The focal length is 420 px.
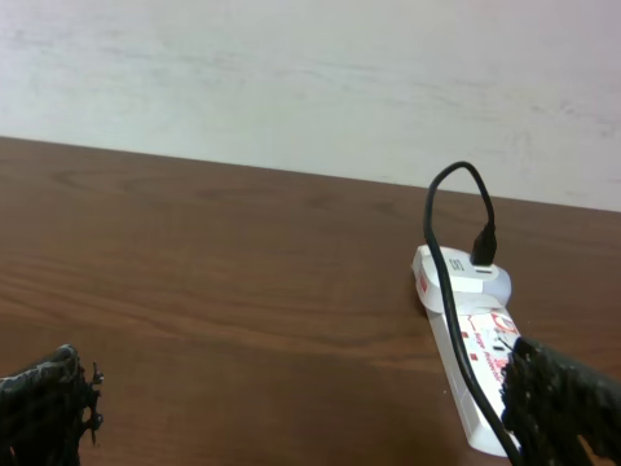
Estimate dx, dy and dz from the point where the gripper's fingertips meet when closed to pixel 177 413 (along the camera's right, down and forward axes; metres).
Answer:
(-0.078, 0.080, 0.166)

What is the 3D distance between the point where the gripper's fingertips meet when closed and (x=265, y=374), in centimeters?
21.2

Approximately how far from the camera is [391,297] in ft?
1.25

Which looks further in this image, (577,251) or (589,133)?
(589,133)

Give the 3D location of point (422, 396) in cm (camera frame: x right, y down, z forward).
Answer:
(7.6, 11.2, 29.3)

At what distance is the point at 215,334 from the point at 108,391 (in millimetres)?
84

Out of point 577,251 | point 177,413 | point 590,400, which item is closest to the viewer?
point 590,400

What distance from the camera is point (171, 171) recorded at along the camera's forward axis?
0.56 metres

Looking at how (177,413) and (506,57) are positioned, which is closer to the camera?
(177,413)

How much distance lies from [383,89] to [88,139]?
429 mm

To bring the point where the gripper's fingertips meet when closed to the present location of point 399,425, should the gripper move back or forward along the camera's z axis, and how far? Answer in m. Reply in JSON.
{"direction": "forward", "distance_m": 0.177}

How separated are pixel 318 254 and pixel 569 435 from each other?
35.9cm

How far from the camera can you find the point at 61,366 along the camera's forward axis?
0.08 meters

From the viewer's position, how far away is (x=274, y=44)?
20.87 inches

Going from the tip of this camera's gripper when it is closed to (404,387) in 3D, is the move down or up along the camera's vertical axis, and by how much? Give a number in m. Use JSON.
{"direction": "down", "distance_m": 0.074}

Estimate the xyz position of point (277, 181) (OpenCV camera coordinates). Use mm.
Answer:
(-45, -69, 565)

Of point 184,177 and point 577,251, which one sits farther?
point 184,177

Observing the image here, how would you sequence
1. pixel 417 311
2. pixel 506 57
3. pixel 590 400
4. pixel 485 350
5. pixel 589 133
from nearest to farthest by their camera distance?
pixel 590 400 < pixel 485 350 < pixel 417 311 < pixel 506 57 < pixel 589 133

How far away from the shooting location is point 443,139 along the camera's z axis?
591 mm

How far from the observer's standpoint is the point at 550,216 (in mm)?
546

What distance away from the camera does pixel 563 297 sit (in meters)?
0.41

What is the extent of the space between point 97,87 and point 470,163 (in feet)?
1.72

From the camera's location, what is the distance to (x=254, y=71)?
1.795 ft

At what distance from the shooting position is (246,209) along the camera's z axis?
494mm

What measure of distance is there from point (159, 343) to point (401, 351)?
7.21 inches

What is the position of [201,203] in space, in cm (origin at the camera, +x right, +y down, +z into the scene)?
(-13.1, -3.5, 49.5)

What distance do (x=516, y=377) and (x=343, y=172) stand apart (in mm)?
545
